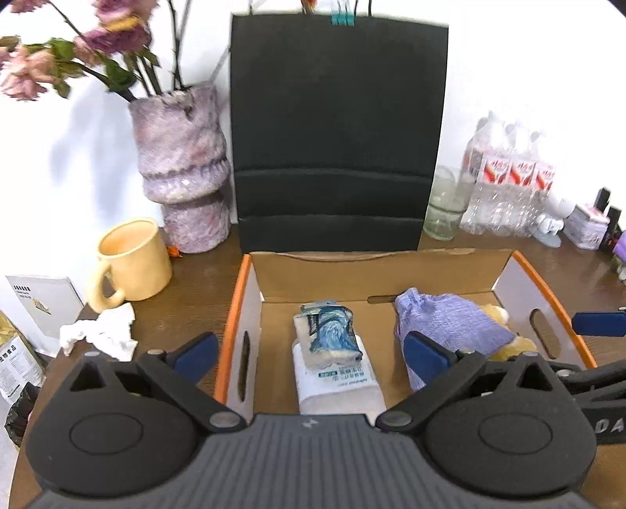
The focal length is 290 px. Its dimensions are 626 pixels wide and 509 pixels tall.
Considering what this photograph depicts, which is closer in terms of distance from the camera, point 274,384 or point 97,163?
point 274,384

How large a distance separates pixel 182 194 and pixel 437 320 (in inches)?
13.36

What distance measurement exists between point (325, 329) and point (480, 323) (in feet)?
0.46

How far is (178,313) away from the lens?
335 millimetres

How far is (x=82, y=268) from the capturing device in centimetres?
59.9

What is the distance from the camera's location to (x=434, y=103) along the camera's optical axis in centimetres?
29.1

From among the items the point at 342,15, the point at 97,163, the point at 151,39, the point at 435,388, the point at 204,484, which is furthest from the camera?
the point at 97,163

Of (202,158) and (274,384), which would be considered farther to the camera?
(202,158)

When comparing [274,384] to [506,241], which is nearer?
[274,384]

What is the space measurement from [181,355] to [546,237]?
2.182ft

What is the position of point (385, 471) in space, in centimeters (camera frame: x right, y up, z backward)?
(1.4, -3.9, -4.3)

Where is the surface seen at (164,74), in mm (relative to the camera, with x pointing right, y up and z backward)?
(-237, 302, -356)

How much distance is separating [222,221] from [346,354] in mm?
305

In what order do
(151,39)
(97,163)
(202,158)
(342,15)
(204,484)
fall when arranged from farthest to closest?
(97,163) → (202,158) → (342,15) → (151,39) → (204,484)

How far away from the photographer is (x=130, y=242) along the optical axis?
1.215 feet

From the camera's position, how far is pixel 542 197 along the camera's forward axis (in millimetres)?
431

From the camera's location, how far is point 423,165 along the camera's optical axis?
0.34 metres

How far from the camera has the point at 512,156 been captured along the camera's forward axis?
1.284ft

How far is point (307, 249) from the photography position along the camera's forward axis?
417mm

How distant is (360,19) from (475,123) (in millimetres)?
283

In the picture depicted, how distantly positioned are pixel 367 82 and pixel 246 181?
0.19 m

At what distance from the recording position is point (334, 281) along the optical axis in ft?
1.09

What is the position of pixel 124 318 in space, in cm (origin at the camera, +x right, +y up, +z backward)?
(-23.1, -6.9, -30.1)
